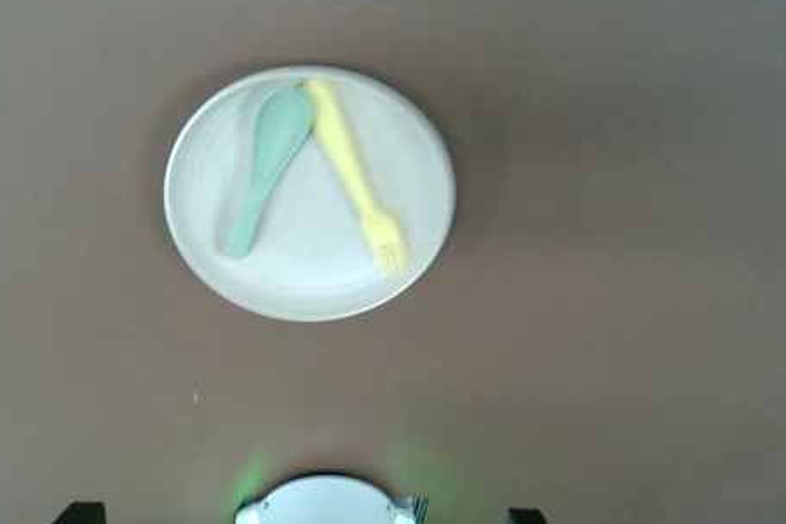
**Question:** Grasp planning: width of the plate?
**Answer:** roughly 0.201 m

**Question:** Check which of the spoon and the plate is farther from the camera.
**Answer:** the plate

